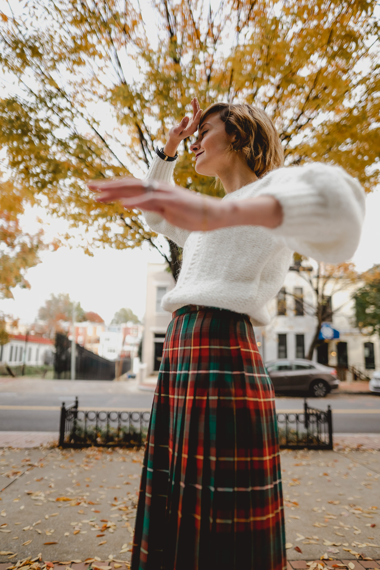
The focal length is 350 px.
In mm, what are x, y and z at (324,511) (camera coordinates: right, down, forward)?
(1391, 2335, 3617)

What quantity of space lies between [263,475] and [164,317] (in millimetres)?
20544

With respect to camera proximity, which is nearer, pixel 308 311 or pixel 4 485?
pixel 4 485

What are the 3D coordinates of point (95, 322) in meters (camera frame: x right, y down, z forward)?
(-17.21, 6.89, 63.91)

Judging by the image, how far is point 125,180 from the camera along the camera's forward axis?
0.70 m

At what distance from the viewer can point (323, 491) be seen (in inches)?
167

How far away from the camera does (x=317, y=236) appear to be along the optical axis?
2.47ft

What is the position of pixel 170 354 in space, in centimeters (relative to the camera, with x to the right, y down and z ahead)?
(-6, 23, 116)

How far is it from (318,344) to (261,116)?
20.6 metres

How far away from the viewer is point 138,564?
1069mm

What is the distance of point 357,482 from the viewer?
15.1ft

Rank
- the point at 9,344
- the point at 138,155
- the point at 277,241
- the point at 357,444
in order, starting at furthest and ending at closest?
1. the point at 9,344
2. the point at 357,444
3. the point at 138,155
4. the point at 277,241

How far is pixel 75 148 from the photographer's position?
12.4 feet

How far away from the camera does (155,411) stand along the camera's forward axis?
1.15m

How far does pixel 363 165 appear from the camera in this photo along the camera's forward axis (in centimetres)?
383

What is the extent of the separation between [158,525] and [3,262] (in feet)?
28.6

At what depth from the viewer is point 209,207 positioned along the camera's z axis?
25.6 inches

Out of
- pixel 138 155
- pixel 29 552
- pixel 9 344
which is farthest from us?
pixel 9 344

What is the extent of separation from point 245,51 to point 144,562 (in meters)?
3.91

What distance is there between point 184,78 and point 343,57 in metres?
1.56

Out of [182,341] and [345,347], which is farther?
[345,347]

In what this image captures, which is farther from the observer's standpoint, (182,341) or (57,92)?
(57,92)

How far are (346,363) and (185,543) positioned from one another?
77.7ft
